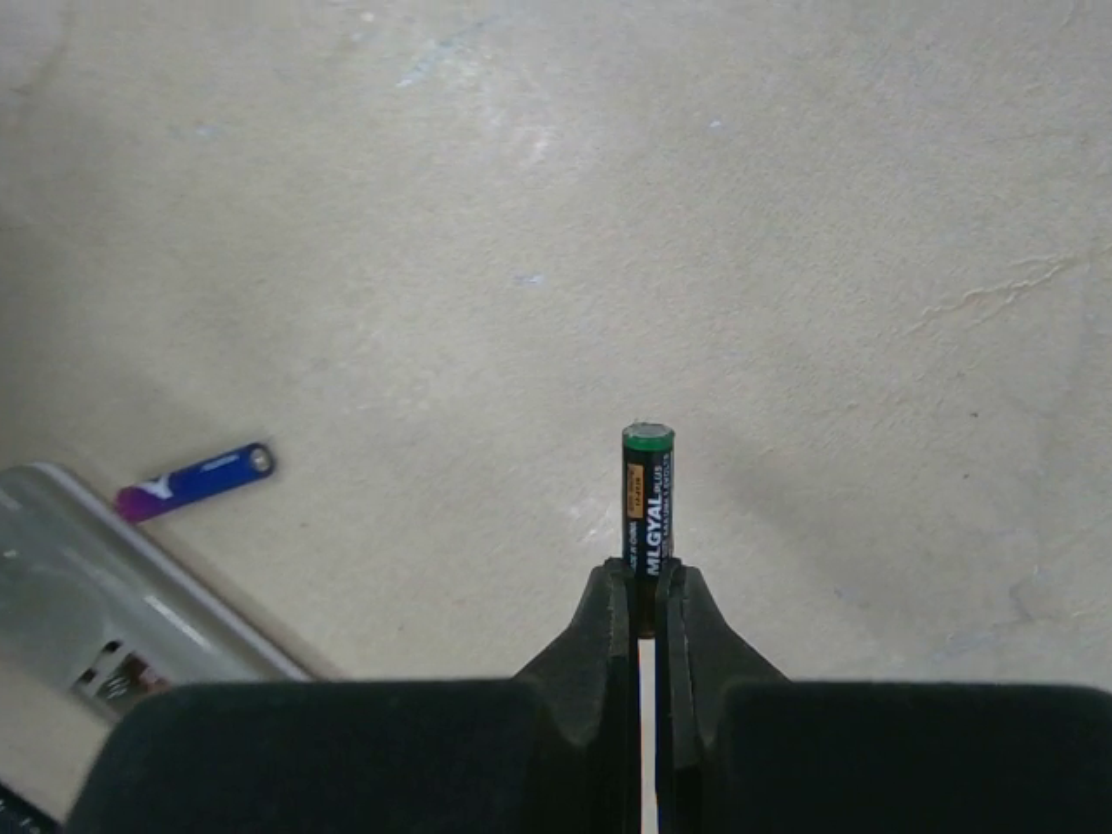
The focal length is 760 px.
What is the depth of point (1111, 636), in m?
0.202
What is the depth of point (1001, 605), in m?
0.202
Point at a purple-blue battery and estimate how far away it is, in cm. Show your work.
Location: (231, 469)
Opposite edges: (116, 510), (272, 456)
Size in pixels = √((272 − 116)² + (510 − 456)²) = 165 px
True size ≈ 4.7 cm
Depth = focal length × true size / size in pixels = 760 × 4.7 / 165 = 21.6 cm
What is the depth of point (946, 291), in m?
0.186
